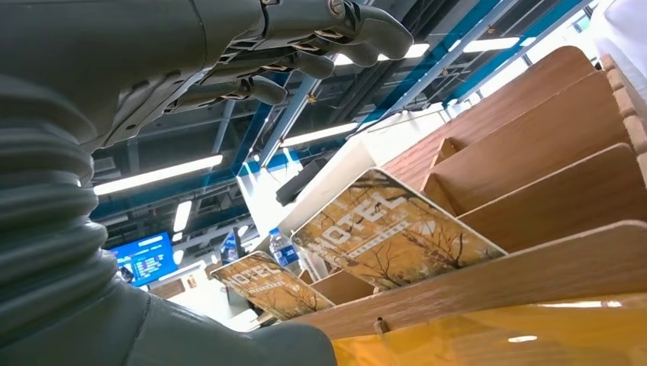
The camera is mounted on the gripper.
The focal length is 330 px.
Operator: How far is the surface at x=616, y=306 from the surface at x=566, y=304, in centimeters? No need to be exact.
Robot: 1 centimeter
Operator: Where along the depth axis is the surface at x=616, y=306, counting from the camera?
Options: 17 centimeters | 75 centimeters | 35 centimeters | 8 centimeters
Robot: 8 centimeters
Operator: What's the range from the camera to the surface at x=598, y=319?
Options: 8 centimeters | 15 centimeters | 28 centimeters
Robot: 8 centimeters
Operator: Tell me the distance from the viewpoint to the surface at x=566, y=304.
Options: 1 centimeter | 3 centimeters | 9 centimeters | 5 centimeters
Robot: 9 centimeters
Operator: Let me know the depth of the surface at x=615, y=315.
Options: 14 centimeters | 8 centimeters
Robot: 8 centimeters
